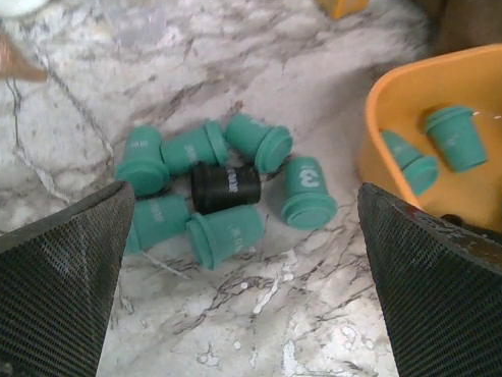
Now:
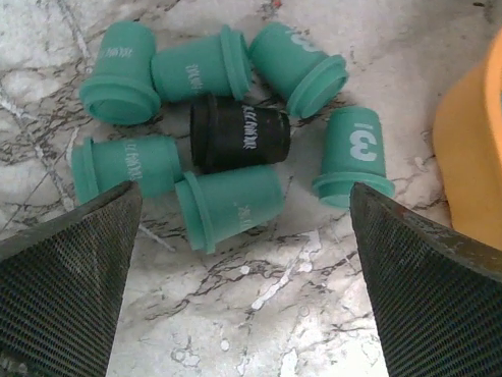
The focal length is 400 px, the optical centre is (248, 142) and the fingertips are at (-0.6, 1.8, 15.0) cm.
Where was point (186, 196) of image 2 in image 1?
[195, 226]
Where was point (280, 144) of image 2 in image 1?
[254, 187]
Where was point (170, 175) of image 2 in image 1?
[182, 220]
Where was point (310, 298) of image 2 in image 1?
[295, 299]
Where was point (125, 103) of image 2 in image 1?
[146, 173]
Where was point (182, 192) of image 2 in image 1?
[192, 224]
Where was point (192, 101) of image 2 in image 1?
[191, 169]
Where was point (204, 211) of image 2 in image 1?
[208, 232]
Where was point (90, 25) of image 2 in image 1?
[114, 136]
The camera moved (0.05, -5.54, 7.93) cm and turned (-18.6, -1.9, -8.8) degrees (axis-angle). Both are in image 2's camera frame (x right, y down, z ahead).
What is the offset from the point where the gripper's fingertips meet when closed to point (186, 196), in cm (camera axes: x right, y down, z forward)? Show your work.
Same point in image 1: (195, 226)
Lens distortion: small
Corrected for the turn = (195, 226) rotated by (18.6, 1.9, 8.8) degrees = (207, 87)
Disparity in y = 87 − 196 = -109 px
Pixels from centre = 87 − 142 = -55 px
Depth = (focal length × move down − pixels from centre × move ahead) ÷ disparity = (400 × (-5.54) − (-55) × 7.93) ÷ (-109) = (-2216 − (-436.15)) ÷ (-109) = -1779.85 ÷ (-109) = 16.3 cm
Right of the camera = (x − centre x) × depth ÷ focal length = (186 − 248) × 16.3 ÷ 400 = -2.5 cm
Down from the camera = (y − centre y) × depth ÷ focal length = (196 − 142) × 16.3 ÷ 400 = 2.2 cm
From the fingertips = (right, down, depth) − fingertips = (-2.5, 2.2, 16.3) − (-0.6, 1.8, 15.0) = (-1.9, 0.4, 1.3) cm
Between the fingers? maybe
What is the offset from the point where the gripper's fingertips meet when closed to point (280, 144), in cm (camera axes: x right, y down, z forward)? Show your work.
Same point in image 1: (254, 187)
Lens distortion: small
Corrected for the turn = (254, 187) rotated by (18.6, 1.9, 8.8) degrees = (271, 58)
Disparity in y = 58 − 144 = -86 px
Pixels from centre = 58 − 142 = -84 px
Depth = (focal length × move down − pixels from centre × move ahead) ÷ disparity = (400 × (-5.54) − (-84) × 7.93) ÷ (-86) = (-2216 − (-666.12)) ÷ (-86) = -1549.88 ÷ (-86) = 18.0 cm
Right of the camera = (x − centre x) × depth ÷ focal length = (280 − 248) × 18.0 ÷ 400 = 1.4 cm
Down from the camera = (y − centre y) × depth ÷ focal length = (144 − 142) × 18.0 ÷ 400 = 0.1 cm
From the fingertips = (right, down, depth) − fingertips = (1.4, 0.1, 18.0) − (-0.6, 1.8, 15.0) = (2.0, -1.7, 3.0) cm
Between the fingers? no
